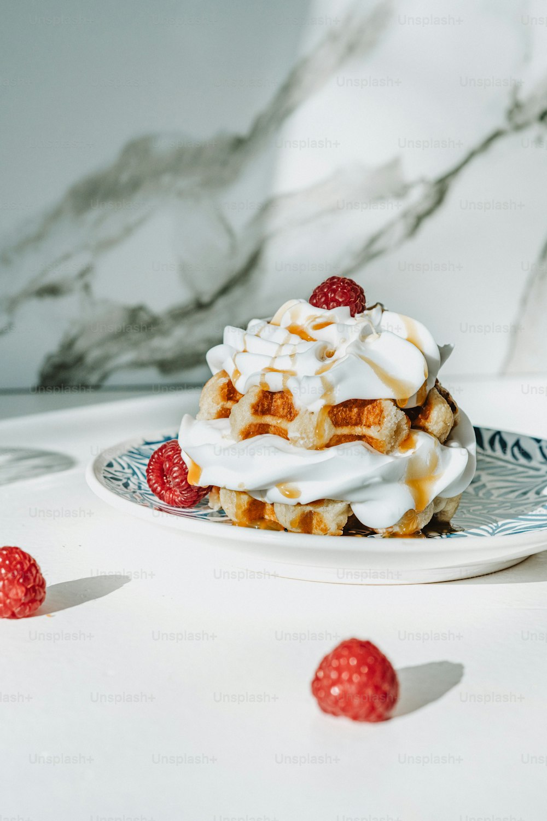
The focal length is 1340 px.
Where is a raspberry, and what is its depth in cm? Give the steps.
Position in the image: (356, 682)
Endpoints: (320, 664), (395, 701)
Size in pixels = √((395 - 320)² + (701 - 664)²) = 84 px
True size ≈ 2.3 cm
Distance = focal length × true size / size in pixels = 1340 × 2.3 / 84 = 36.7 cm
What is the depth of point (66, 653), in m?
0.400
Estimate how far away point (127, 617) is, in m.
0.423
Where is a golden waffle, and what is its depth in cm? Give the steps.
Position in the image: (323, 435)
Endpoints: (198, 415), (441, 443)
Size in pixels = √((441 - 198)² + (443 - 415)²) = 245 px
True size ≈ 8.4 cm
Distance = focal length × true size / size in pixels = 1340 × 8.4 / 245 = 45.9 cm
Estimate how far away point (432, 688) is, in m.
0.380
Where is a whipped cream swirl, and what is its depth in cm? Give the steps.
Position in the image: (333, 469)
Endpoints: (186, 460), (471, 477)
Size in pixels = √((471 - 186)² + (477 - 460)²) = 286 px
True size ≈ 9.6 cm
Distance = focal length × true size / size in pixels = 1340 × 9.6 / 286 = 45.0 cm
